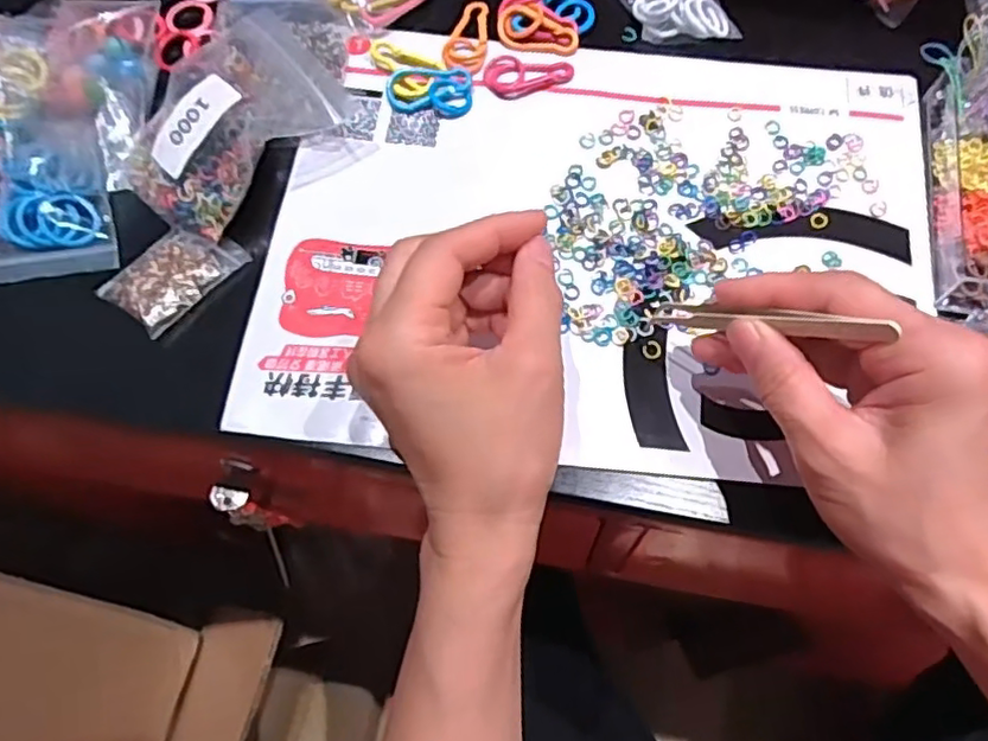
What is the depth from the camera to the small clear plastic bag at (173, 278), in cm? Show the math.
Opposite edges: (134, 319), (230, 239)
Real size across the view ≈ 5.9 cm
Size in pixels = √((230 - 134)² + (319 - 239)²) = 125 px
Focal length ≈ 700 px
Depth = focal length · real size / size in pixels = 700 · 5.9 / 125 = 33.0 cm
